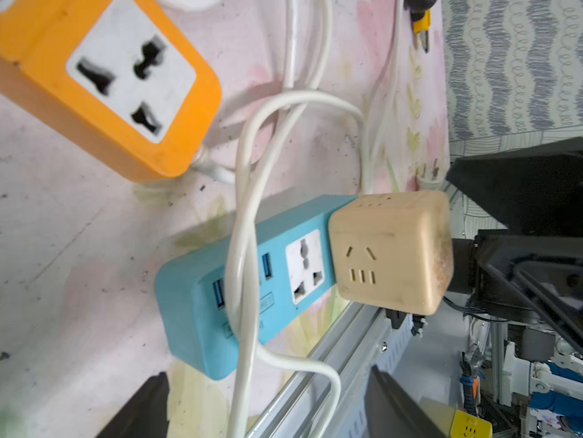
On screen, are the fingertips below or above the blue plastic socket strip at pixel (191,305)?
In the photo, the fingertips are below the blue plastic socket strip at pixel (191,305).
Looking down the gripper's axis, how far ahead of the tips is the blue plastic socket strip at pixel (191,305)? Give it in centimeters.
3.2 centimeters in the pointing direction.
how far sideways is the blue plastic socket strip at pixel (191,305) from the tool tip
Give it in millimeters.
About 32 millimeters left, I think.
